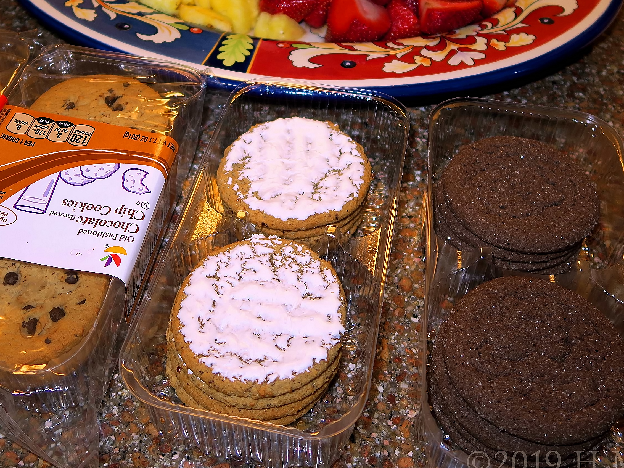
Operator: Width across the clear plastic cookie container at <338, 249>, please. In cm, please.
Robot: 9.3 centimetres
